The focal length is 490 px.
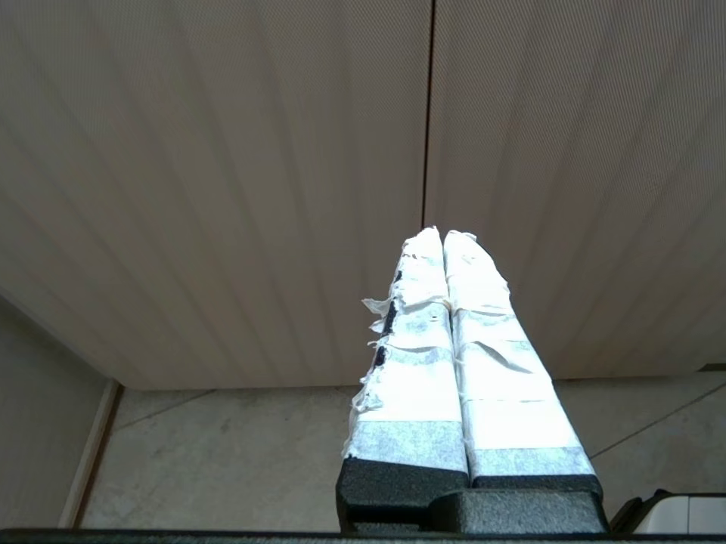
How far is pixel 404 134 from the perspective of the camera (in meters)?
0.338

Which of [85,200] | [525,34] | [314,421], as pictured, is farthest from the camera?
[314,421]

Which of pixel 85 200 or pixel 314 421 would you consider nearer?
pixel 85 200

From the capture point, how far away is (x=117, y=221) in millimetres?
422

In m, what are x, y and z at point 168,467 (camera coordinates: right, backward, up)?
(-0.277, -0.722, -0.281)

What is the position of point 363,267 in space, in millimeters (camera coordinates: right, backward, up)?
(2, -470, 4)

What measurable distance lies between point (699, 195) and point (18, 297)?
25.72 inches

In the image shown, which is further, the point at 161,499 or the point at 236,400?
the point at 236,400

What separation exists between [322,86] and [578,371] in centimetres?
56.2

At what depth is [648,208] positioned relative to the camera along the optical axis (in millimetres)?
395

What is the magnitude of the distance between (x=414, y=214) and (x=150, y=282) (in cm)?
27.1

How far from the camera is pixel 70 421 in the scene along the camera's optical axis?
0.689 m

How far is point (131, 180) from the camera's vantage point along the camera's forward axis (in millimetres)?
381

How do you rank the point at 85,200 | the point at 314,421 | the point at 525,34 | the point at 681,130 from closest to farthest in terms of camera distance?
the point at 525,34, the point at 681,130, the point at 85,200, the point at 314,421

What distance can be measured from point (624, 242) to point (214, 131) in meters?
0.357

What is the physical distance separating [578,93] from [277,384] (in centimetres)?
55.9

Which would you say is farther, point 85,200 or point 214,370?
point 214,370

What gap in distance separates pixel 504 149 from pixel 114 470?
700 millimetres

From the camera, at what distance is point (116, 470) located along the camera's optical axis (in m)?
0.725

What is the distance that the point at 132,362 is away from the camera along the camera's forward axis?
657 mm

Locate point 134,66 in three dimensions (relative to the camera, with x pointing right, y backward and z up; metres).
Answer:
(-0.134, -0.302, 0.122)

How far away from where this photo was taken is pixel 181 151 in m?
0.356

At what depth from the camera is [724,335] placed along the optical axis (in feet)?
1.920
